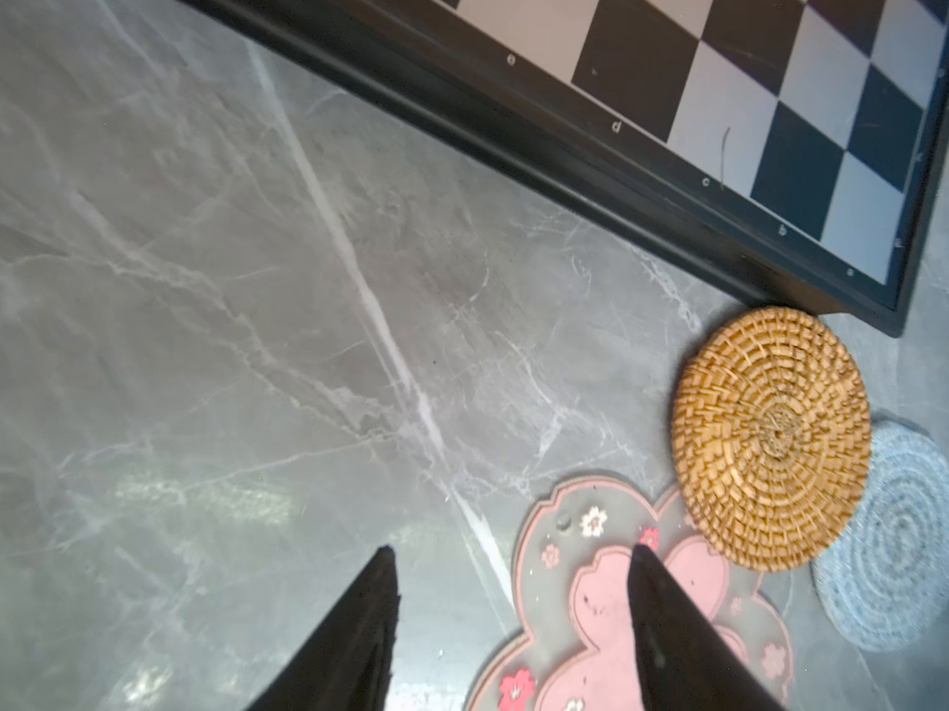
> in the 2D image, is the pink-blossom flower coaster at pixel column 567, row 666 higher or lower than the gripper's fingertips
The pink-blossom flower coaster at pixel column 567, row 666 is lower in the 2D image.
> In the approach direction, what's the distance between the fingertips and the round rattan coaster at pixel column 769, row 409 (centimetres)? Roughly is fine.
9 cm forward.
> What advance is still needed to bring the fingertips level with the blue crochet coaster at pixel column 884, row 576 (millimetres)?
Close to 73 mm.
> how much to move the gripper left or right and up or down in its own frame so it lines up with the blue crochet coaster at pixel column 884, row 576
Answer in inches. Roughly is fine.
You'd move 7 in right and 4 in down.
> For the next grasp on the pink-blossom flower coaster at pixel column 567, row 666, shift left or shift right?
Right, as far as I can tell.
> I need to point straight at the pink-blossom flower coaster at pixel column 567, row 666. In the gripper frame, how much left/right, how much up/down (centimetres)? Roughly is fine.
Move 2 cm right and 9 cm down.
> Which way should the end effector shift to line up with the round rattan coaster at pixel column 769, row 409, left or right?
Right, no doubt.
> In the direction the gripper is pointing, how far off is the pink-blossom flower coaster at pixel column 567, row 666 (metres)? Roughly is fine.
Roughly 0.03 m.
